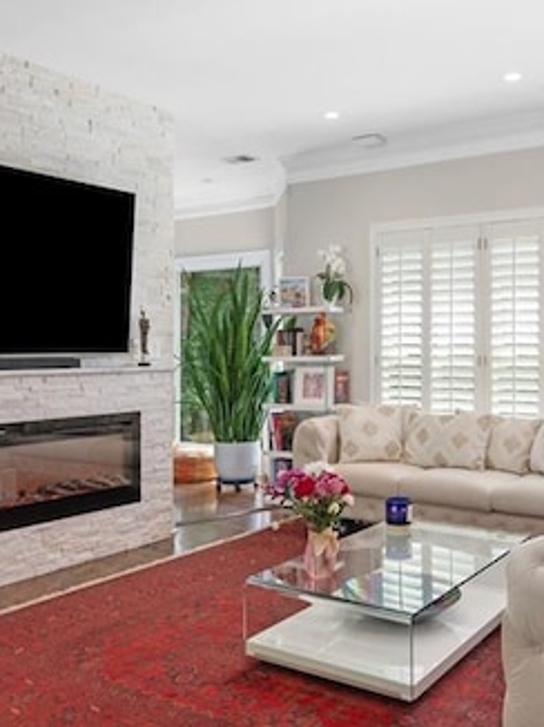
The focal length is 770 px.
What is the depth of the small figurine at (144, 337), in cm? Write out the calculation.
Opposite edges: (144, 309), (144, 367)
Real size ≈ 37.6 cm
Apparent size = 367 - 309 = 58 px
Distance = focal length · real size / apparent size = 770 · 37.6 / 58 = 499.2 cm
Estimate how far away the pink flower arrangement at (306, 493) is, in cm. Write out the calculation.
Opposite edges: (269, 496), (353, 496)
Real size ≈ 35.9 cm
Apparent size = 353 - 269 = 84 px
Distance = focal length · real size / apparent size = 770 · 35.9 / 84 = 329.1 cm
